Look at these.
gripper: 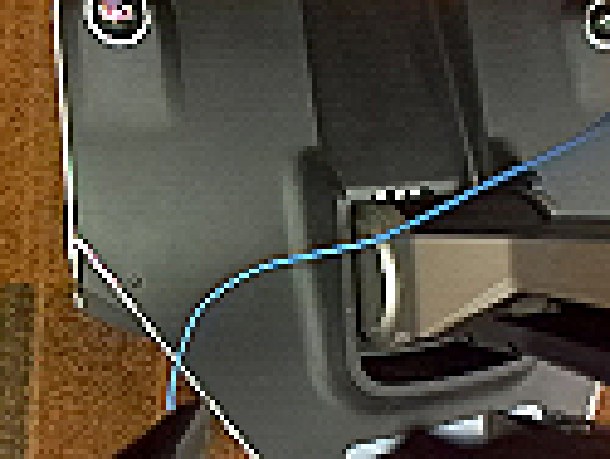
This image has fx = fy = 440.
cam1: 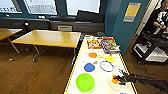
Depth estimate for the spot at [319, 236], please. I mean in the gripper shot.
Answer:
382 millimeters.
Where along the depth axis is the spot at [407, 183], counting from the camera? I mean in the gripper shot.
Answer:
469 millimeters.
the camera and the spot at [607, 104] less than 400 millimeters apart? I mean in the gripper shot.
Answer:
No.
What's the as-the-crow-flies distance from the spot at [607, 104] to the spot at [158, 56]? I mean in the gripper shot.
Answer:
505 millimeters.
